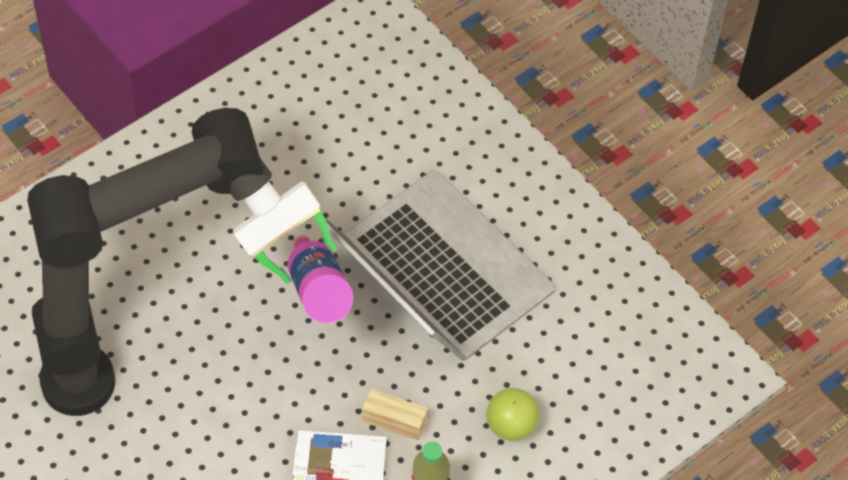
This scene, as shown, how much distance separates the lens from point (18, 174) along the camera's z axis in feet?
15.00

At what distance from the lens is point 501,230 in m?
3.53

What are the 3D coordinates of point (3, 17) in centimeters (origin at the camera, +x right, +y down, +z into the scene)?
(-96.8, -51.2, 479.3)

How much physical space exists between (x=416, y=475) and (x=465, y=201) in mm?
580

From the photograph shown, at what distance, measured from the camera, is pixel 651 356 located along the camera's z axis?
11.199 feet

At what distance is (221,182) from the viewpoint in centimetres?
315.3

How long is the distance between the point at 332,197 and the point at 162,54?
806mm

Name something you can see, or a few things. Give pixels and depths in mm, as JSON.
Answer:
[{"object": "bottle", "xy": [319, 281], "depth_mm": 3099}]

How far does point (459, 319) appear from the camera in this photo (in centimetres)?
342.6

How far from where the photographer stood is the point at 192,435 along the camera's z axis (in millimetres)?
3316

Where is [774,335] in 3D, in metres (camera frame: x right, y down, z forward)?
(0.742, 0.202, 4.411)

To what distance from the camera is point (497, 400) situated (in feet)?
10.78

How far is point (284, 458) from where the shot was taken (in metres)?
3.30

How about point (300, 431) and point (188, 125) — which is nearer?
point (300, 431)

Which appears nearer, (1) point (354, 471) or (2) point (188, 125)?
(1) point (354, 471)

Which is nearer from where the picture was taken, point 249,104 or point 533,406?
point 533,406

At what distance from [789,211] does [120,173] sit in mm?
1991

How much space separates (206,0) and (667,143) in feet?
3.60
